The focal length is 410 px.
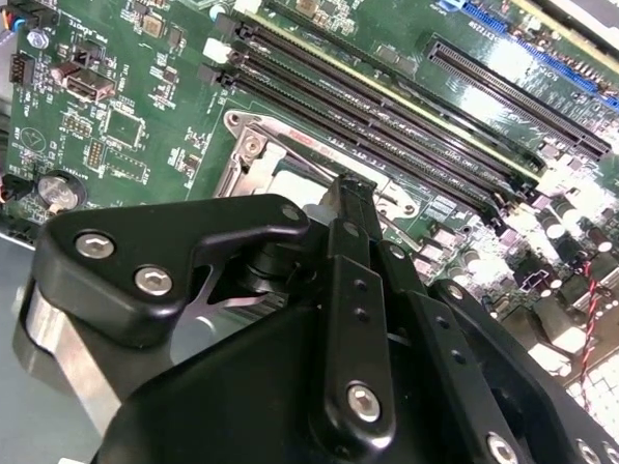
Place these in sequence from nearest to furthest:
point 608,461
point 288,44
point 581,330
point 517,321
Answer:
point 608,461
point 288,44
point 581,330
point 517,321

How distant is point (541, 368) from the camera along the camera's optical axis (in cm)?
10.2

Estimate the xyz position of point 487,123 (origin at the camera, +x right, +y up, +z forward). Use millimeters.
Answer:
(78, 47, 176)

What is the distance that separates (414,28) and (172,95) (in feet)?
0.35

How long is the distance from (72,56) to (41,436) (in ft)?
0.52

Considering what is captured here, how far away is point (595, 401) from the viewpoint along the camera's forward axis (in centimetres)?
19.6

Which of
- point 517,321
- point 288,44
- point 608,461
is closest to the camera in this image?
point 608,461

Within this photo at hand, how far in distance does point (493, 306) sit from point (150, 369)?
205 mm

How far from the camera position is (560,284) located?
207 millimetres

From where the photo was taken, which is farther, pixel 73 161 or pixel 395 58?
pixel 73 161

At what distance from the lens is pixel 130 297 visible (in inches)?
2.72

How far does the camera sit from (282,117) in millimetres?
182

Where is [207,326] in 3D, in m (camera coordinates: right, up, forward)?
(-0.061, -0.057, 0.250)

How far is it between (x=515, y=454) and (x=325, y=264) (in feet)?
0.18

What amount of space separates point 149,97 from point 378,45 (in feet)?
0.34

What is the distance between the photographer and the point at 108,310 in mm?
70

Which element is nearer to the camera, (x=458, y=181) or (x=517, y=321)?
(x=458, y=181)

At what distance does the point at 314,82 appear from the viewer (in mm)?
171

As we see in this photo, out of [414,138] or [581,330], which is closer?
[414,138]

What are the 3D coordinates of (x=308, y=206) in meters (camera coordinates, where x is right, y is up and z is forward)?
(0.000, 0.009, 0.138)

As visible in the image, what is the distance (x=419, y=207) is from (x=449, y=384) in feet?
0.44

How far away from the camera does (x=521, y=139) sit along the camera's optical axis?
7.04 inches

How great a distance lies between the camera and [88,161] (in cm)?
20.4
